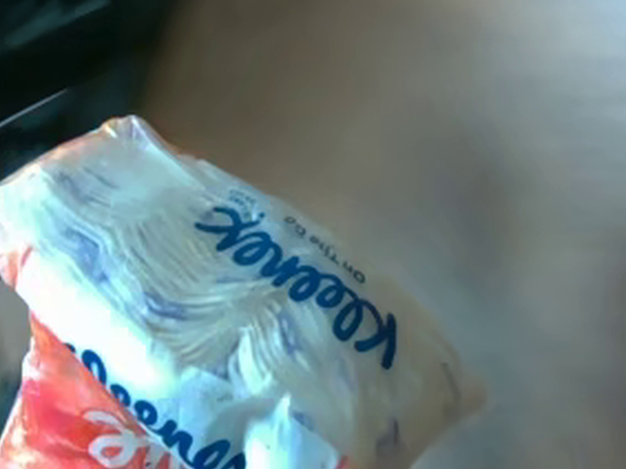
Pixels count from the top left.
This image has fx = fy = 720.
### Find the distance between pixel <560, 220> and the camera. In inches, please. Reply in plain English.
The estimated depth of pixel <560, 220> from the camera is 9.2 inches.

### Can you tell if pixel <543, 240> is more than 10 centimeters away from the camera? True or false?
True

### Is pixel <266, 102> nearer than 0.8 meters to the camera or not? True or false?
True

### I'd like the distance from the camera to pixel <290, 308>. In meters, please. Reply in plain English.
Pixel <290, 308> sits 0.079 meters from the camera.

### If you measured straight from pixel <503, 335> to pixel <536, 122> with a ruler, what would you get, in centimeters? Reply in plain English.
The Euclidean distance from pixel <503, 335> to pixel <536, 122> measures 7.3 centimeters.

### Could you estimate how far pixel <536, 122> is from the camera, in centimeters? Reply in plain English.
The depth of pixel <536, 122> is 24.6 centimeters.

